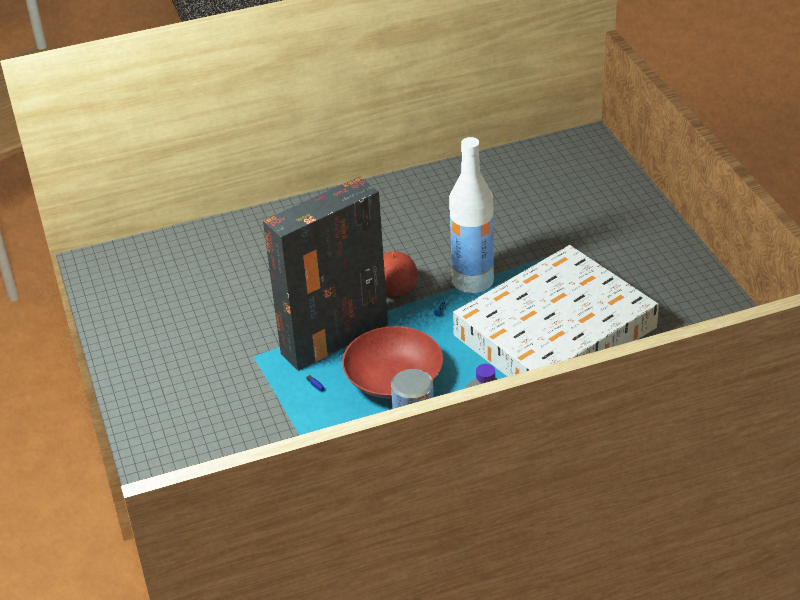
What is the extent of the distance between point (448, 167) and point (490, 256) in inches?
15.18

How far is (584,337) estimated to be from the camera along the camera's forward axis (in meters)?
2.479

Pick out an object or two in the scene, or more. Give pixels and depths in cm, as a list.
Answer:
- bowl (389, 357): 253.9 cm

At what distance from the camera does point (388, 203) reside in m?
2.880

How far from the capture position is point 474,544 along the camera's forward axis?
199.9cm

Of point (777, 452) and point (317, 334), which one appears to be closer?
point (777, 452)

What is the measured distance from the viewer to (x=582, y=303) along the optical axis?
2.545m

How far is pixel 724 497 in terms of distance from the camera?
6.982 ft

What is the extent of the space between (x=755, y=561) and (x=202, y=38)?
1.297 metres

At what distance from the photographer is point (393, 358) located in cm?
253.6

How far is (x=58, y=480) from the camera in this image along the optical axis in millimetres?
3495

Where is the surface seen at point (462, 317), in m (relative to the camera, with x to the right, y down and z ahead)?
(0.107, 0.030, 2.531)

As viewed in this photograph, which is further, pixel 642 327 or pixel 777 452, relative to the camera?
pixel 642 327

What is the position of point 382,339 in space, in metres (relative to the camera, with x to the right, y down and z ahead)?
(-0.030, 0.068, 2.545)

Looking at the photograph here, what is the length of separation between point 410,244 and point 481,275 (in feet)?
0.644

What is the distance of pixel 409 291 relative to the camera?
8.781 feet

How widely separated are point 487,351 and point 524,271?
0.188 metres

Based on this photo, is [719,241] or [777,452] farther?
[719,241]
